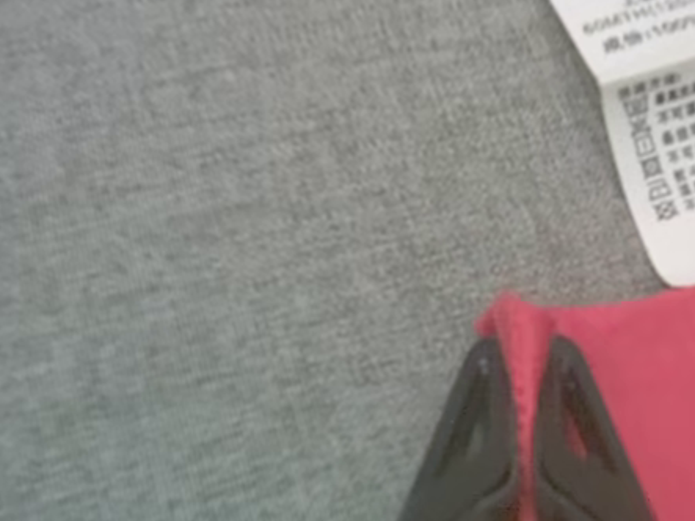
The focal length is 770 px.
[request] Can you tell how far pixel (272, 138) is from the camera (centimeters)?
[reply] Looks like 10.9cm.
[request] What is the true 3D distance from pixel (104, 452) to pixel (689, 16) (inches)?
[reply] Roughly 3.9in in a straight line.
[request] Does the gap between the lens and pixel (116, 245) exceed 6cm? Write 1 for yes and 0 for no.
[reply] 1
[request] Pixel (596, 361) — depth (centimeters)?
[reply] 9.5cm.
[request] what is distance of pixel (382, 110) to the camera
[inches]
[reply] Maybe 4.3in.
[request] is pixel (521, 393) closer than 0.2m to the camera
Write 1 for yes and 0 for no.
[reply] 1
